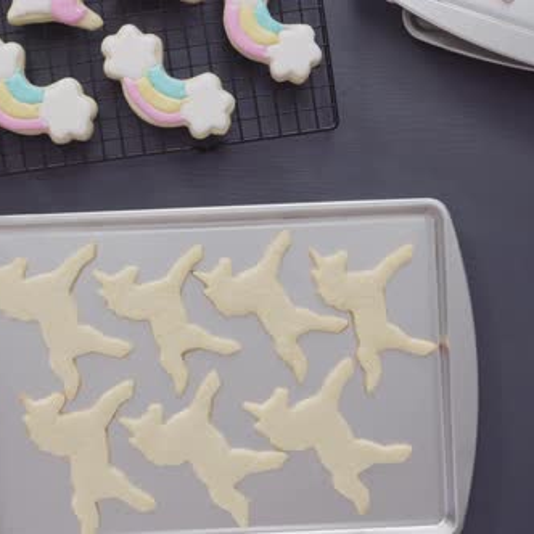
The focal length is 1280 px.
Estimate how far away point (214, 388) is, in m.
0.976
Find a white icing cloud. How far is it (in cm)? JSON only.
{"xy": [206, 106], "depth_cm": 95.8}
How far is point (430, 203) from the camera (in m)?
0.977
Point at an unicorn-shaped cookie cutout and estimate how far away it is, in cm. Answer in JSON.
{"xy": [201, 449], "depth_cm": 97.7}
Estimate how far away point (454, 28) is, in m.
0.956
